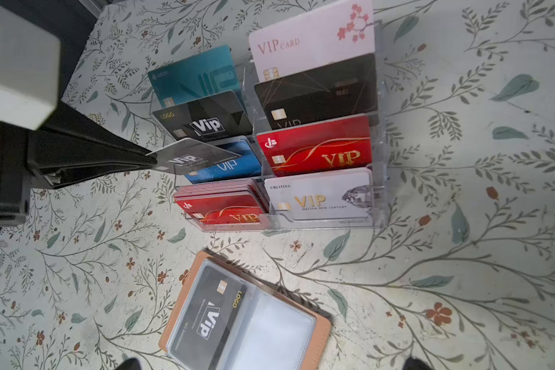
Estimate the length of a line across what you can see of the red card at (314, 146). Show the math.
Real size ≈ 8.5 cm
Edge pixels: (264, 154), (370, 139)
Size in the image = √((370 - 264)² + (154 - 139)²) = 107 px
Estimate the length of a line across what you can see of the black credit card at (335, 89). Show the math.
Real size ≈ 8.5 cm
Edge pixels: (261, 104), (376, 81)
Size in the image = √((376 - 261)² + (104 - 81)²) = 117 px
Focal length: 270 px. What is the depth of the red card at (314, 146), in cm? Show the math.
Distance from the camera = focal length · real size / size in the image = 270 · 8.5 / 107 = 21.4 cm
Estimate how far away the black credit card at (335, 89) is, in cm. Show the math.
Distance from the camera = focal length · real size / size in the image = 270 · 8.5 / 117 = 19.6 cm
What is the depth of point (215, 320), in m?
0.26
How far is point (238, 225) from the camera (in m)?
0.28
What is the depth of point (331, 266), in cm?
23.9
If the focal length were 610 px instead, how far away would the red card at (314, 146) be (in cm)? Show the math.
Distance from the camera = focal length · real size / size in the image = 610 · 8.5 / 107 = 48.5 cm
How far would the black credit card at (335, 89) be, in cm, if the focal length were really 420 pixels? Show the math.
Distance from the camera = focal length · real size / size in the image = 420 · 8.5 / 117 = 30.5 cm
